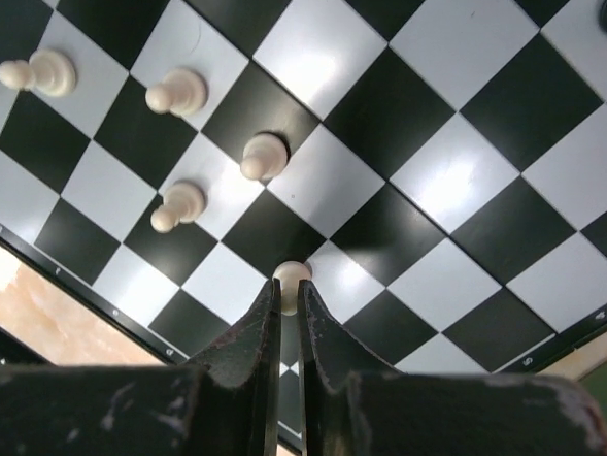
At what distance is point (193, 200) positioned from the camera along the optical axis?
154 millimetres

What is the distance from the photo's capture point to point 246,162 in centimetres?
12.8

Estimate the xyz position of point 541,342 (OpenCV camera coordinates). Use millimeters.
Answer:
(98, 47, 165)

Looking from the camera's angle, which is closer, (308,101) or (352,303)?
(308,101)

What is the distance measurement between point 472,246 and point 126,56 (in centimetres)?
14.3

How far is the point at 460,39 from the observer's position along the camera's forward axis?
12.5 centimetres

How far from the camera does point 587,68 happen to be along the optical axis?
124 millimetres

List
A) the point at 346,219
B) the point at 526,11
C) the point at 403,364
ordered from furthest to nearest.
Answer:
the point at 403,364 > the point at 346,219 > the point at 526,11

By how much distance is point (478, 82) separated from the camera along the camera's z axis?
0.129 metres

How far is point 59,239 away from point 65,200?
21 mm

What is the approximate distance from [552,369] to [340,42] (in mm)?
175

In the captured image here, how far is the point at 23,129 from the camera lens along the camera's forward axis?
0.522 feet

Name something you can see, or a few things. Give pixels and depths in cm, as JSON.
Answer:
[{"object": "white pawn", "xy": [293, 272], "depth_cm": 16.0}, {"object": "board", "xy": [436, 189], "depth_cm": 14.5}]

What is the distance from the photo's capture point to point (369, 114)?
0.138 m

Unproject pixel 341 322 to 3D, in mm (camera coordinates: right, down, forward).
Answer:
(17, 41, 175)

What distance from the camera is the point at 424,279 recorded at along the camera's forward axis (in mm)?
161

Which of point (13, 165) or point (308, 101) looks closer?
point (308, 101)

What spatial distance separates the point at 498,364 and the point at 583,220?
7.0cm
